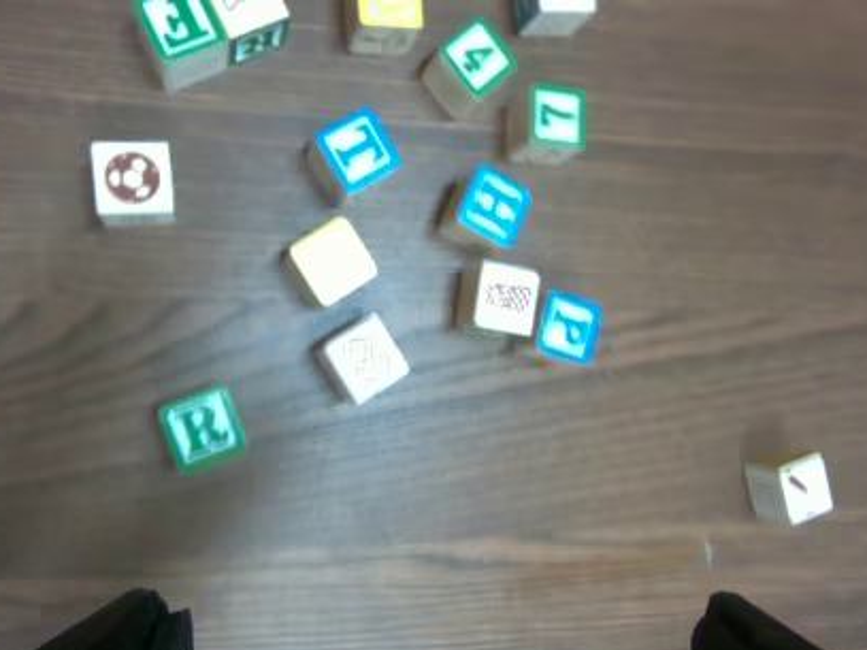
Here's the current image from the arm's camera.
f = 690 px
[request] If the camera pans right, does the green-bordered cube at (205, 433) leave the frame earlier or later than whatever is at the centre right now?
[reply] Earlier
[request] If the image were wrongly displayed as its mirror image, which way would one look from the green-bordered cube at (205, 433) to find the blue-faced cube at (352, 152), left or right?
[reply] Left
